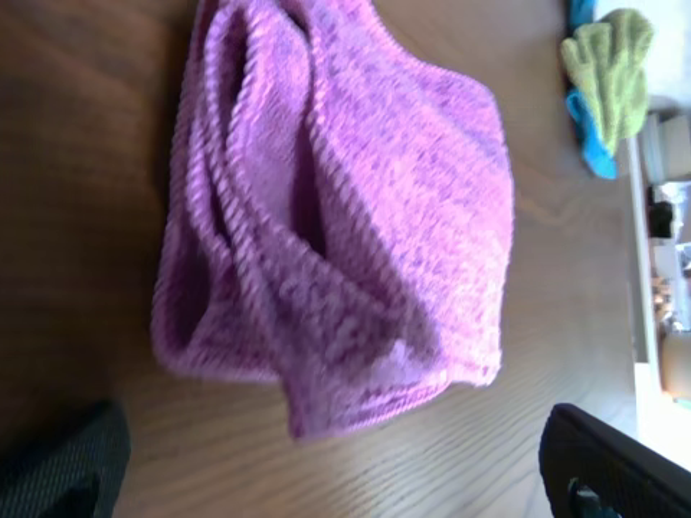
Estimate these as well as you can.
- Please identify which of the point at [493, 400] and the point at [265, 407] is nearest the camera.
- Comparing how far the point at [493, 400] and the point at [265, 407] are from the camera, the nearer is the point at [265, 407].
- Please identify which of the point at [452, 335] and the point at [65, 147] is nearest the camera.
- Comparing how far the point at [452, 335] and the point at [65, 147] are from the camera, the nearer is the point at [65, 147].
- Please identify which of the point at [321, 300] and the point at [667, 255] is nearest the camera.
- Comparing how far the point at [321, 300] and the point at [667, 255] are from the camera, the nearer is the point at [321, 300].
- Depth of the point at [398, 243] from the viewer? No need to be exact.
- The range from the camera to the point at [398, 243] is 11 cm.
